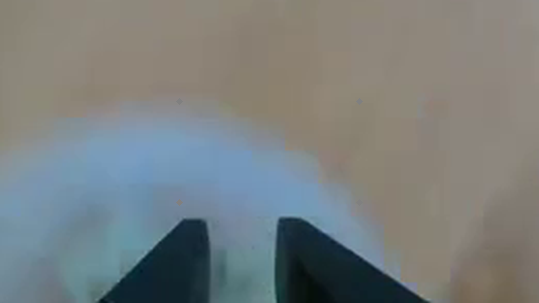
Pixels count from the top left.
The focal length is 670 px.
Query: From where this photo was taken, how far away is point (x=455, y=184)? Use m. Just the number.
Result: 0.233
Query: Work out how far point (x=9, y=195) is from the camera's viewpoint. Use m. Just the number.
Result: 0.210
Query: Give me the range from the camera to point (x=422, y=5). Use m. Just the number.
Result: 0.238
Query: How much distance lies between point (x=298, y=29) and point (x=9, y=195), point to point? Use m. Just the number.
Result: 0.112
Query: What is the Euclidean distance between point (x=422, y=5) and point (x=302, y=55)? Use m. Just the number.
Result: 0.045
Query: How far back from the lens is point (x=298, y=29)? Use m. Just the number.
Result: 0.231
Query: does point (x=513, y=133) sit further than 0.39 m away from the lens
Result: No
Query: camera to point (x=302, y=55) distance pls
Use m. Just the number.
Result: 0.230
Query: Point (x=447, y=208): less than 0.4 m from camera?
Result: Yes
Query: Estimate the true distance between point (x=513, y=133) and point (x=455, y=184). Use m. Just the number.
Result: 0.027
